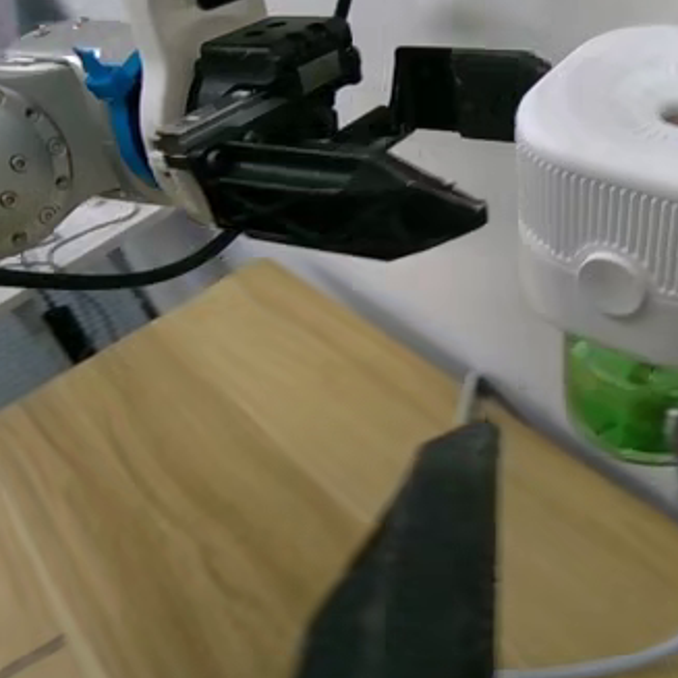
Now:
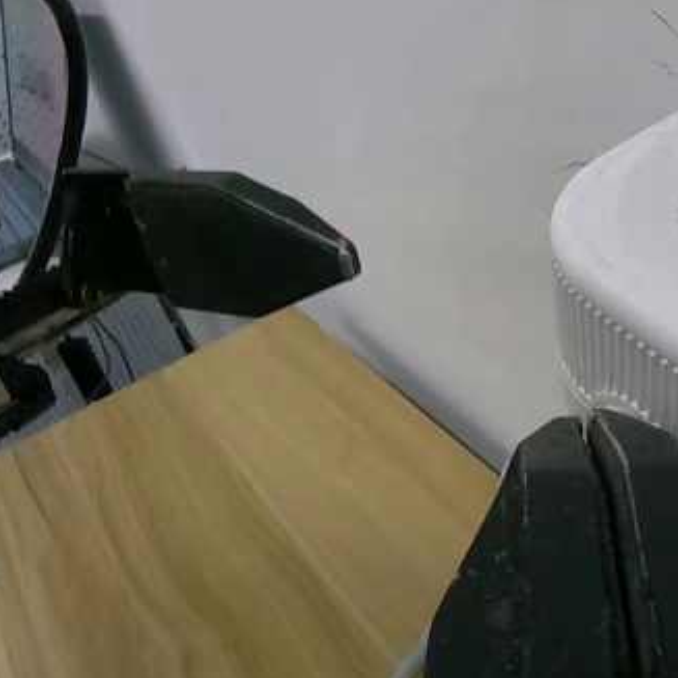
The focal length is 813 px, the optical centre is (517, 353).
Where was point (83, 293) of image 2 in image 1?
moved
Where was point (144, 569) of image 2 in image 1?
[158, 487]
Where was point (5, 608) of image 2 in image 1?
[38, 532]
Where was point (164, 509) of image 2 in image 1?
[170, 437]
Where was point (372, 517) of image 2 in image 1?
[355, 426]
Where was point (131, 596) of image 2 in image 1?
[150, 509]
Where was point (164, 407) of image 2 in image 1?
[158, 354]
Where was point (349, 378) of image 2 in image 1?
[324, 315]
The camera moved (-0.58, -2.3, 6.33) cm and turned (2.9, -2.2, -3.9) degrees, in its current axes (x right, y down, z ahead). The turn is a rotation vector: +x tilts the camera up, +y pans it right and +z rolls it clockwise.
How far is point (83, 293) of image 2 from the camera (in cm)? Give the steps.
Same point in image 1: it moved, so can't triangulate
Estimated depth ≈ 17.6 cm
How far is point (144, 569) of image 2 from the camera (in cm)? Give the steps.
Same point in image 1: (158, 487)
Lens distortion: small
With the camera's turn undone = (158, 487) rotated by (-2.9, 2.2, 3.9) degrees = (182, 503)
Shift in y = 503 - 569 = -66 px
Pixels from centre = 503 - 353 = 150 px
Depth = (focal length · move down - pixels from centre · move ahead) / shift = (813 · (-2.3) - 150 · 6.33) / (-66) = (-1869.9 - 949.5) / (-66) = -2819.4 / (-66) = 42.7 cm
